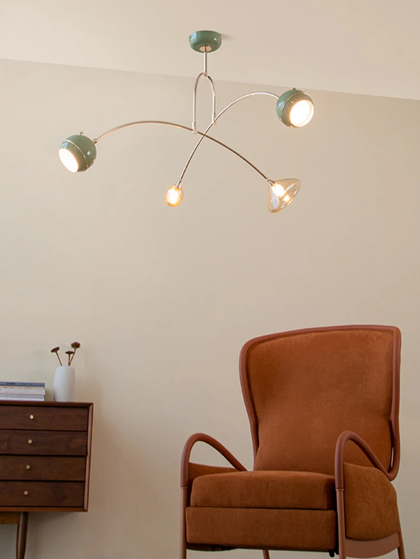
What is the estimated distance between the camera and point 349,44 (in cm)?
409

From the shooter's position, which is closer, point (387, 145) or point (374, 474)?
point (374, 474)

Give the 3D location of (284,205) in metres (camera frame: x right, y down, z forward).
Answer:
(0.35, -0.35, 3.14)

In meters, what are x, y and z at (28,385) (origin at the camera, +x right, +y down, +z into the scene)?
(-1.00, 0.59, 3.68)

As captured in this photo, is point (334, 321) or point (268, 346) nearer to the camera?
point (268, 346)

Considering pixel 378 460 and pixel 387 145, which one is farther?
pixel 387 145

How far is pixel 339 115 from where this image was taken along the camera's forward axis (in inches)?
183

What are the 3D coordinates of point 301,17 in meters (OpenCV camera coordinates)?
(0.52, -1.51, 3.81)

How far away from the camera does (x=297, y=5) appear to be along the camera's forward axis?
3699 mm

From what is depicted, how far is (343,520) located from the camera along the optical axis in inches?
90.8

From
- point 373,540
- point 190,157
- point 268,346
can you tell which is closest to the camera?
point 373,540

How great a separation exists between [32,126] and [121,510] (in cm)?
244

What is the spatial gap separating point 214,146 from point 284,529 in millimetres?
2718

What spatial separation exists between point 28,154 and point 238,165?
4.44ft

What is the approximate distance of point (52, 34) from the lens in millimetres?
4035

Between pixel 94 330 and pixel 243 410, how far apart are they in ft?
3.39

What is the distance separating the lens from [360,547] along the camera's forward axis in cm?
238

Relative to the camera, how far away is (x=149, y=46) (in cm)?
413

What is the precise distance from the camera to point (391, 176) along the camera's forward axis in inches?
181

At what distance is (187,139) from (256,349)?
5.64 feet

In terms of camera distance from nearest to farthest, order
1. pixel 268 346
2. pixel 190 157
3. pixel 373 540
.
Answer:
pixel 373 540, pixel 268 346, pixel 190 157

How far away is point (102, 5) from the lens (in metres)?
3.73

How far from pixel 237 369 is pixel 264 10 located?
2116mm
